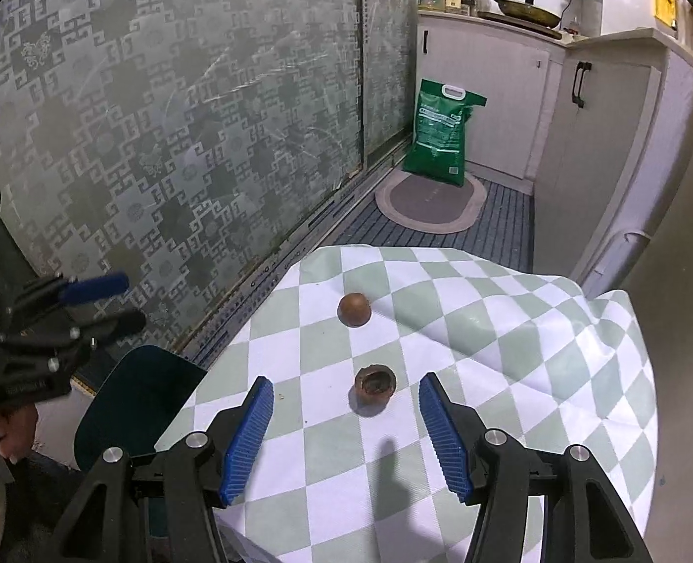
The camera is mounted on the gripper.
which one closer to camera, point (520, 456) or point (218, 248)? Point (520, 456).
Is point (438, 191) nearer the camera than point (177, 138), or is it the reverse? Point (177, 138).
For this image, determine the depth of point (423, 541). 9.4 centimetres.
Point (564, 211) nearer to the lens than point (215, 87)? (Y/N) N.
Now find how far point (218, 248) is from point (564, 211). 76.7 centimetres.
